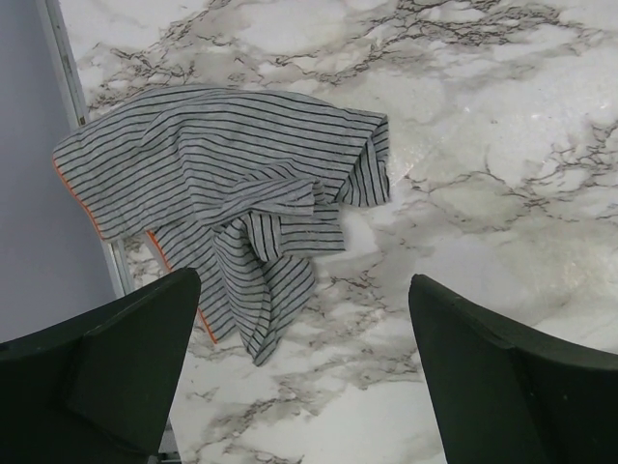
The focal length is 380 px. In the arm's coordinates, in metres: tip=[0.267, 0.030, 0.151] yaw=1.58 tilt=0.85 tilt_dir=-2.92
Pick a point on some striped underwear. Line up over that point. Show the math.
Striped underwear: at (235, 179)
Spot straight below the gripper: (348, 251)
Offset right in the picture ≈ -0.074 m
Offset up in the picture ≈ 0.053 m
Picture right, in the arm's axes = (cos(yaw), sin(yaw)) = (cos(1.58), sin(1.58)) = (-0.009, 1.000)
Picture up, in the arm's axes = (-sin(yaw), cos(yaw)) = (-1.000, -0.009)
Move = offset right * picture right + offset up * picture up = -0.074 * (-0.009, 1.000) + 0.053 * (-1.000, -0.009) = (-0.052, -0.074) m
New position = tip + move = (0.267, 0.030) + (-0.052, -0.074) = (0.215, -0.044) m
Length of the move = sqrt((-0.052)^2 + (-0.074)^2) = 0.090 m
Lined up already (within 0.02 m)? 0.090 >= 0.02, so no
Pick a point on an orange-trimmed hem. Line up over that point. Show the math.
Orange-trimmed hem: at (151, 236)
Spot straight below the gripper: (348, 251)
Offset right in the picture ≈ -0.163 m
Offset up in the picture ≈ 0.011 m
Picture right, in the arm's axes = (cos(yaw), sin(yaw)) = (cos(1.58), sin(1.58)) = (-0.009, 1.000)
Picture up, in the arm's axes = (-sin(yaw), cos(yaw)) = (-1.000, -0.009)
Move = offset right * picture right + offset up * picture up = -0.163 * (-0.009, 1.000) + 0.011 * (-1.000, -0.009) = (-0.010, -0.163) m
New position = tip + move = (0.267, 0.030) + (-0.010, -0.163) = (0.257, -0.133) m
Length of the move = sqrt((-0.010)^2 + (-0.163)^2) = 0.163 m
Lined up already (within 0.02 m)? 0.163 >= 0.02, so no
